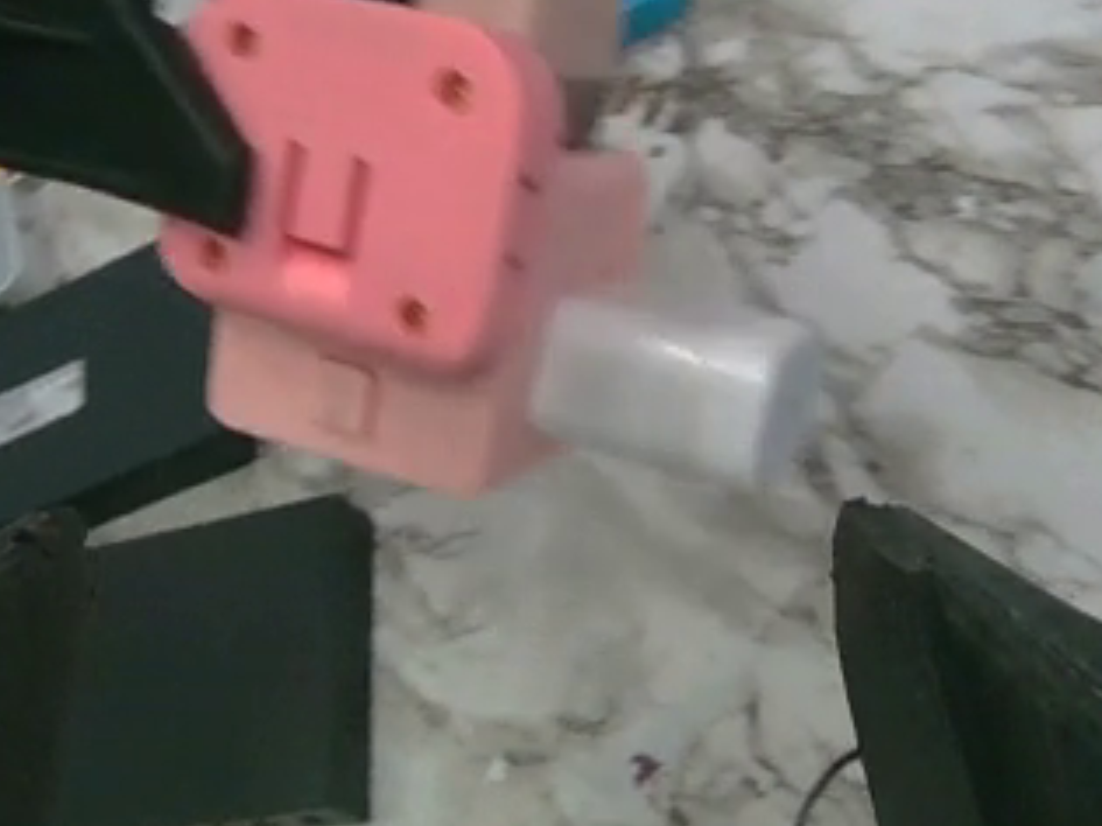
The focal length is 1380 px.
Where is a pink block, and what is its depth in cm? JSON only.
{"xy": [407, 127], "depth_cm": 21.2}
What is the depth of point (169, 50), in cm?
21.9
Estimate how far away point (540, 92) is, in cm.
21.0
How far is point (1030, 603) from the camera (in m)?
0.11
